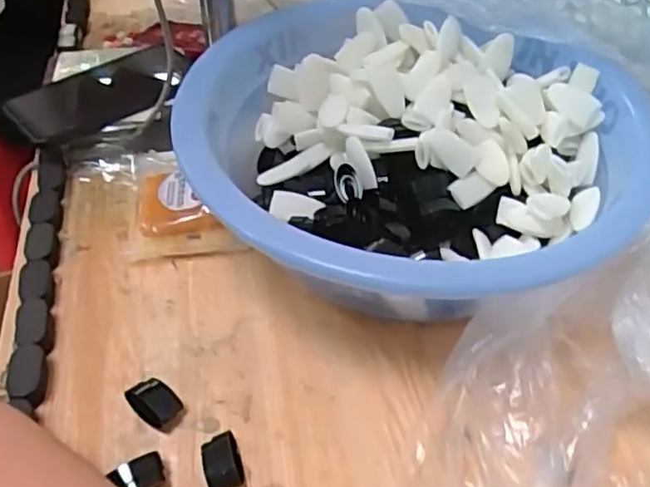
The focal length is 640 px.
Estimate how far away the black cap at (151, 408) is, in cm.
39.7
